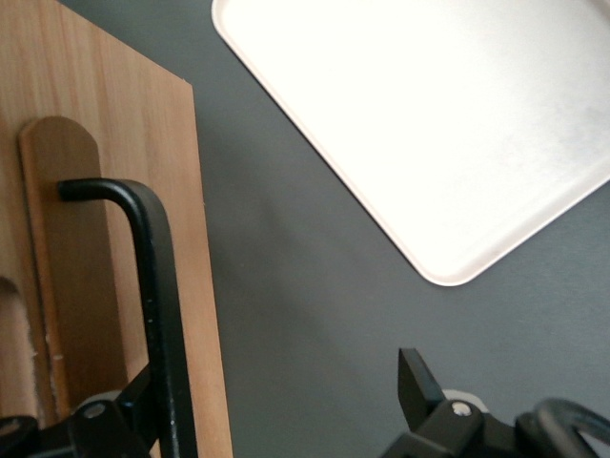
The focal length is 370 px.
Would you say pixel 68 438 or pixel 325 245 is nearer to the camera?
pixel 68 438

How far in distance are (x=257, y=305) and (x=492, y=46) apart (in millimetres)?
347

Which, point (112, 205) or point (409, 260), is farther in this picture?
point (409, 260)

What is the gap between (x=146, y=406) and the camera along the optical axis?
11.2 centimetres

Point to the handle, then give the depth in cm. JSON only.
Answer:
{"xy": [163, 315], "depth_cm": 11.4}

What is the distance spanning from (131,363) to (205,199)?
263 mm

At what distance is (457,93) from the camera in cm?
34.5

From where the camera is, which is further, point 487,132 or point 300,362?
point 300,362

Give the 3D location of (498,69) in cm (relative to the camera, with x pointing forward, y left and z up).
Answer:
(33.6, -17.5, 14.8)

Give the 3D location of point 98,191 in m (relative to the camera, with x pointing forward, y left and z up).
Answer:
(0.123, 0.071, 0.013)

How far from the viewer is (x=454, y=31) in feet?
1.113

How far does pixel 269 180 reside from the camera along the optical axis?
388mm

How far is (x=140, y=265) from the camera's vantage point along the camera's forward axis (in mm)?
114

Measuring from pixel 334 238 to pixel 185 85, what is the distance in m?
0.204

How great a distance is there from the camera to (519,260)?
352 millimetres

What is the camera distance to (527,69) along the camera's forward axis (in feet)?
1.089

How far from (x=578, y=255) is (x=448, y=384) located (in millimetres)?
178

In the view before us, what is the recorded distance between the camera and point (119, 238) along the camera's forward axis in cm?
16.6
